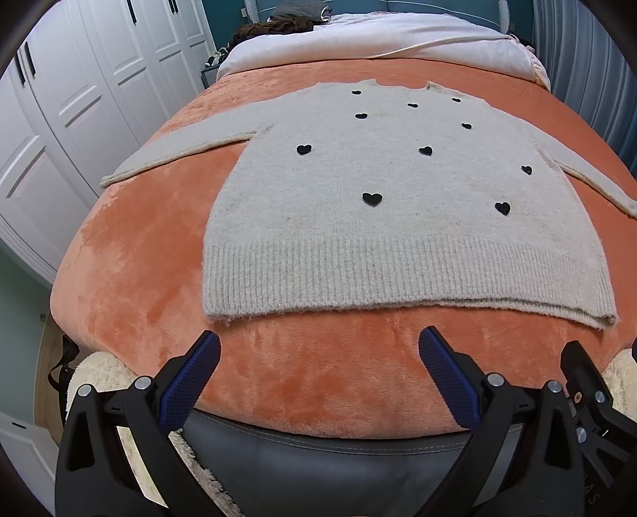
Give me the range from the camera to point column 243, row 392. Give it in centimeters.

16.0 cm.

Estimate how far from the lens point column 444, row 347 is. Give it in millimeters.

84 mm.

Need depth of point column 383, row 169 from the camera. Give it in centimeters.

26.1 cm.

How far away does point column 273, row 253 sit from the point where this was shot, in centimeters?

20.7 cm.

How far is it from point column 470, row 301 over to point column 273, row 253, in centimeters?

16.9 cm.

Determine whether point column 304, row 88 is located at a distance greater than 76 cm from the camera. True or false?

False.

